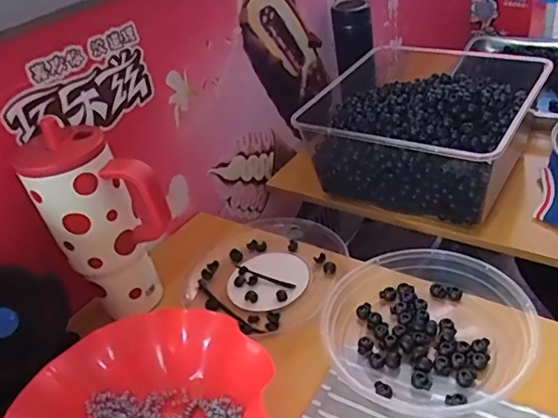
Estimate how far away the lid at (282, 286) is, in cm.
64.6
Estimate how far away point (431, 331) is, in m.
0.508
